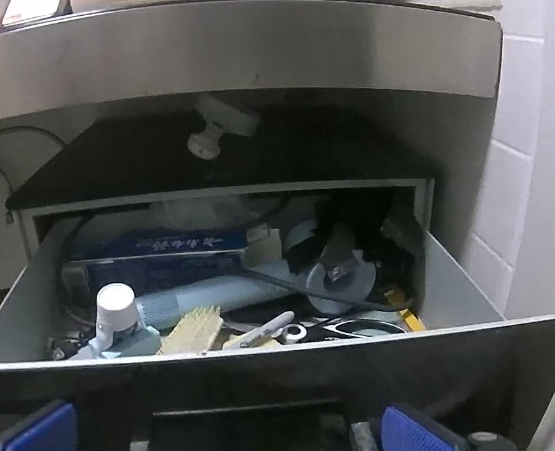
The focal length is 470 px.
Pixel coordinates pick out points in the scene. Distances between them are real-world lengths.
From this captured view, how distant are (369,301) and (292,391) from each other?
26.3cm

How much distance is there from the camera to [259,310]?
0.481 metres

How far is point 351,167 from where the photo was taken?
505mm

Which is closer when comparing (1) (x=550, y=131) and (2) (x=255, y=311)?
(1) (x=550, y=131)

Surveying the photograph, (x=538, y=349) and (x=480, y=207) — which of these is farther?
(x=480, y=207)

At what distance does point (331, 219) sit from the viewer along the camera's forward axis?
0.497 m

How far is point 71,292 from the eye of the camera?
1.616 ft

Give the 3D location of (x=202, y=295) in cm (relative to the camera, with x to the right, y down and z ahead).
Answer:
(-7.4, 7.0, 46.5)

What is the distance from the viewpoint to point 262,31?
342 mm

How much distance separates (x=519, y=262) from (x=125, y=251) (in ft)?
1.309

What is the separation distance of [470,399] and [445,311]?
16.1 cm

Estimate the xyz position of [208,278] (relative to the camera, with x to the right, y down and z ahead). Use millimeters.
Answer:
(-73, 56, 502)

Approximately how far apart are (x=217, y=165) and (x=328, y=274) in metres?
0.164

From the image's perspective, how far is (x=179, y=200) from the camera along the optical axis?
0.485m

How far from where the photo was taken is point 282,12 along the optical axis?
337 millimetres

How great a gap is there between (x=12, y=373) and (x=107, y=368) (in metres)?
0.055

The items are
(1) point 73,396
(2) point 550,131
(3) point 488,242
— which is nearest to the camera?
(1) point 73,396

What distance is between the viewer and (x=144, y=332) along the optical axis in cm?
39.8

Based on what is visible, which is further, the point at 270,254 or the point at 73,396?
the point at 270,254

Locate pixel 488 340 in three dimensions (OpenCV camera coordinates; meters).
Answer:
(0.123, 0.062, 0.249)

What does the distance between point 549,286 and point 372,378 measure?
0.188 m

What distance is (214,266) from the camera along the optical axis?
19.67 inches

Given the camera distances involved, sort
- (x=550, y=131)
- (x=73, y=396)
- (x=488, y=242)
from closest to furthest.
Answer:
(x=73, y=396), (x=550, y=131), (x=488, y=242)
